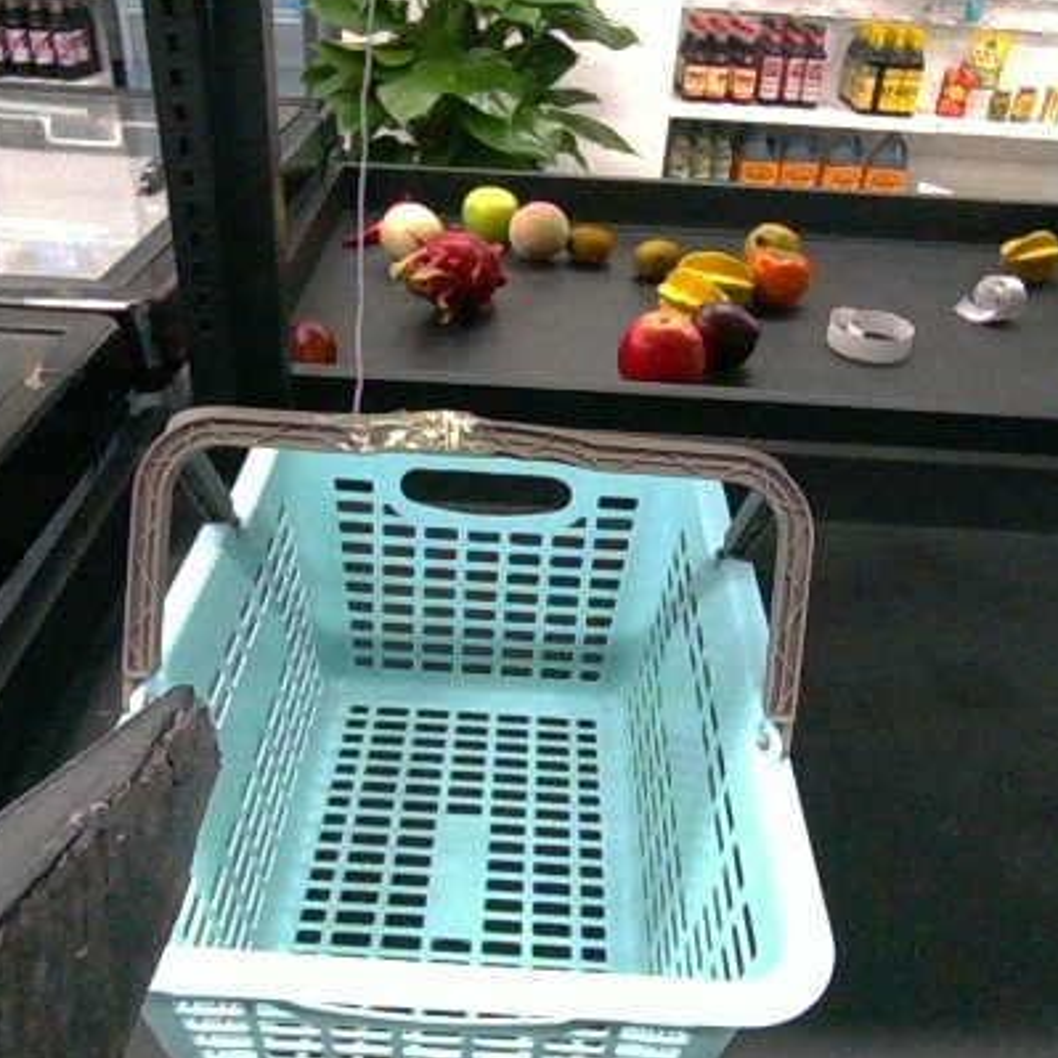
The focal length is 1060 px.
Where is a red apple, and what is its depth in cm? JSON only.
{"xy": [658, 346], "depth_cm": 119.1}
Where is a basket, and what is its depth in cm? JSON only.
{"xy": [507, 886], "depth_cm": 62.5}
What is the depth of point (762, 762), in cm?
45.8
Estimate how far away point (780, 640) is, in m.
0.45
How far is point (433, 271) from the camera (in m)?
1.31
